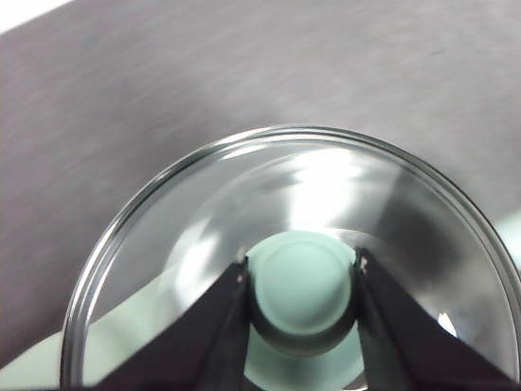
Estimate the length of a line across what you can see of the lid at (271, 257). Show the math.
Actual size ≈ 15.3 cm
Endpoints: (92, 254), (510, 261)
Size in the image = √((510 - 92)² + (261 - 254)²) = 418 px
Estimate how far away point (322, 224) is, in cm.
18.6
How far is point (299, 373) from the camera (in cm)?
11.6
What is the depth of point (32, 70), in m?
0.400
